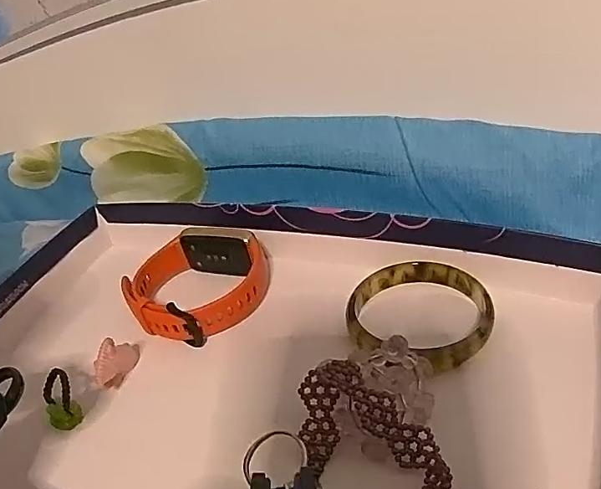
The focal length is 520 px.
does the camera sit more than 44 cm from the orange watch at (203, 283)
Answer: no
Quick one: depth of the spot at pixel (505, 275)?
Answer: 21.3 cm
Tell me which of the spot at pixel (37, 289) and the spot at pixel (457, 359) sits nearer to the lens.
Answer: the spot at pixel (457, 359)
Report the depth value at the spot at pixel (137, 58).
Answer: 35.6 cm
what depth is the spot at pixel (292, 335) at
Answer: 21.5 cm
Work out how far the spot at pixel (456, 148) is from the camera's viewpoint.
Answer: 27.6 cm
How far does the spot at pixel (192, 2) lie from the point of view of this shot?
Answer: 31.4 cm
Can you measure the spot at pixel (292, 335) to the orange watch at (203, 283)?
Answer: 6.6 cm
